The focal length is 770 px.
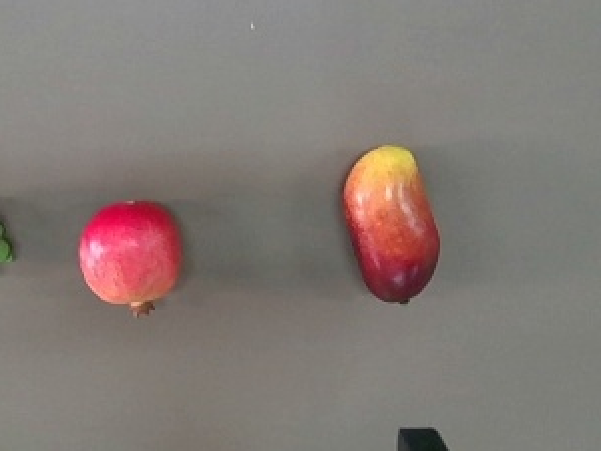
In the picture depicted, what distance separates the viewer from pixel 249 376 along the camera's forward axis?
654 mm

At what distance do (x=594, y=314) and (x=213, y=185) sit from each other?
1.092ft

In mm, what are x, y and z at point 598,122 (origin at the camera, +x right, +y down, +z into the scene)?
(230, -82, 619)

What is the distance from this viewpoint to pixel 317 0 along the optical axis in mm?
566

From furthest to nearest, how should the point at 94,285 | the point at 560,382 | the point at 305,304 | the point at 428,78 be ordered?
the point at 560,382 > the point at 305,304 > the point at 428,78 > the point at 94,285

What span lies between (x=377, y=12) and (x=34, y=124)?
273mm

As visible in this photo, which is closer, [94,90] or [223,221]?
[94,90]

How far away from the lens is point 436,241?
58.9cm

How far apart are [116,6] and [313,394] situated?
35.5 cm

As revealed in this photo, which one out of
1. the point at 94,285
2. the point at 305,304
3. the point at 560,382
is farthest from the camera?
the point at 560,382

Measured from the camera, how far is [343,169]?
60.8 centimetres

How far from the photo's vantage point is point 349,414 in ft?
2.21

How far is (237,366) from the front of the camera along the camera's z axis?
0.65 meters

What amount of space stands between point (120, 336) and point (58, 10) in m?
0.27

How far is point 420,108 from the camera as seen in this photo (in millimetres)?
600

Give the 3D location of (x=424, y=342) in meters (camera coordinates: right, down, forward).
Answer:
(0.101, 0.096, 0.662)

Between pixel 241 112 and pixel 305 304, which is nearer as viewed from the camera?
pixel 241 112

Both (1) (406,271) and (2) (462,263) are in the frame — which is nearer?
(1) (406,271)

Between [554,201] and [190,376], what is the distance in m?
0.33

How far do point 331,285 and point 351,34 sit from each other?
7.91 inches

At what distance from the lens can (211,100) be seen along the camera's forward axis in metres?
0.58

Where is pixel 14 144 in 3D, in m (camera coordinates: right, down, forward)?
(-0.220, -0.063, 0.574)

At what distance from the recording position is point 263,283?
630mm
